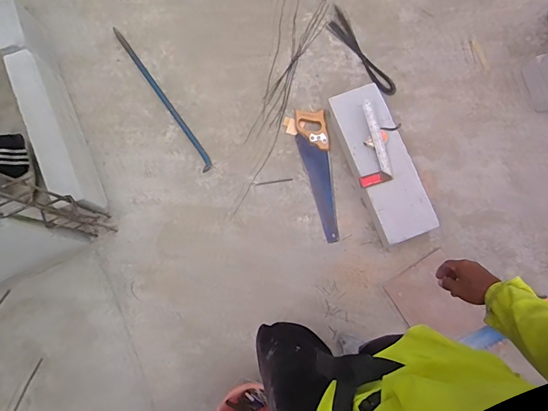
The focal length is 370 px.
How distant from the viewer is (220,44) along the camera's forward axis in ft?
5.258

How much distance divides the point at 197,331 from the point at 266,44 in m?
1.198

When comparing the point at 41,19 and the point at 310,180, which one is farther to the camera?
the point at 41,19

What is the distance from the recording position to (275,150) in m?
1.492

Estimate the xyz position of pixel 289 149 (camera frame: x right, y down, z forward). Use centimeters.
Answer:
(6.9, -21.9, 148.1)

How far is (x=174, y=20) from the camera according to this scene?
5.414 ft

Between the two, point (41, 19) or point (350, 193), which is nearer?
point (350, 193)

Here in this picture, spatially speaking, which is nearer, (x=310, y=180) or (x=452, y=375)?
(x=452, y=375)

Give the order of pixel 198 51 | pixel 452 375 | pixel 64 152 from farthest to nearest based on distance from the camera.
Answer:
1. pixel 198 51
2. pixel 64 152
3. pixel 452 375

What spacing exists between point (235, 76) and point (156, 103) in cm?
34.2

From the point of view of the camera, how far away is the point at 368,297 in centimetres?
132.1

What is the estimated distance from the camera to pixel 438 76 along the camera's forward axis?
1504mm

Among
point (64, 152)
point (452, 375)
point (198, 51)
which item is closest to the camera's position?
point (452, 375)

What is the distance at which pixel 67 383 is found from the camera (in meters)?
1.398

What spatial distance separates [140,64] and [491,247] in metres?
1.582

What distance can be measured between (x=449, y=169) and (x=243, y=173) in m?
0.807

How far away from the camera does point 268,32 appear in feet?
5.316

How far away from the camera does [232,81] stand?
5.117ft

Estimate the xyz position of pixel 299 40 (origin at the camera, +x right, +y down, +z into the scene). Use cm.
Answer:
(11.4, -70.4, 159.8)

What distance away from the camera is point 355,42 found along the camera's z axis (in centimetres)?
156.9

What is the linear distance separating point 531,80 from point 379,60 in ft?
1.949

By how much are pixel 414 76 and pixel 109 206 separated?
4.379 ft

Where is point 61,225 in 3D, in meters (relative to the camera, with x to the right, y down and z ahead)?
(-0.673, 0.065, 1.247)
